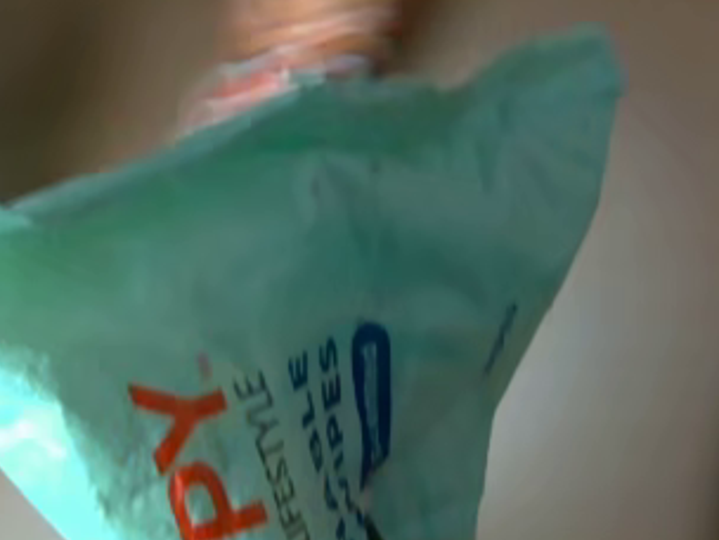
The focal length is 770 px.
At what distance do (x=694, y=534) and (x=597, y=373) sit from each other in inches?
1.44

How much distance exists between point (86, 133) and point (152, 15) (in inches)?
1.93

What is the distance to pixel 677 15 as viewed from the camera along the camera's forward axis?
16.1cm

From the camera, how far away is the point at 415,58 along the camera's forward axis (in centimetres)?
19.0

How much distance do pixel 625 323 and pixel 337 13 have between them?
0.304 ft

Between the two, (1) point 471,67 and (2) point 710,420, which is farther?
(1) point 471,67

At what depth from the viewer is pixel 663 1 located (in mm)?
162

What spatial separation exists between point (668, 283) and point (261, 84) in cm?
10.5

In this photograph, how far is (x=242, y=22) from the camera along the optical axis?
0.217m

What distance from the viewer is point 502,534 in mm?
187

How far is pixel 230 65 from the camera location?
0.216m

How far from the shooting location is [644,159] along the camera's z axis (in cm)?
16.6

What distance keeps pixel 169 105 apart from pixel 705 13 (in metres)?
0.146

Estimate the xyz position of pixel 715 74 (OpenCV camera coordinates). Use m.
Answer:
(0.067, -0.037, 0.158)

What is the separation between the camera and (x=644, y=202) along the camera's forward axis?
0.166 metres

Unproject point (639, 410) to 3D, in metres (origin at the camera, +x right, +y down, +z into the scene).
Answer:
(0.057, 0.030, 0.170)

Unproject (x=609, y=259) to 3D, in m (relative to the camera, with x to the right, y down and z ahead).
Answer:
(0.051, -0.002, 0.171)

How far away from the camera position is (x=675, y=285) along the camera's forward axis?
6.46 inches
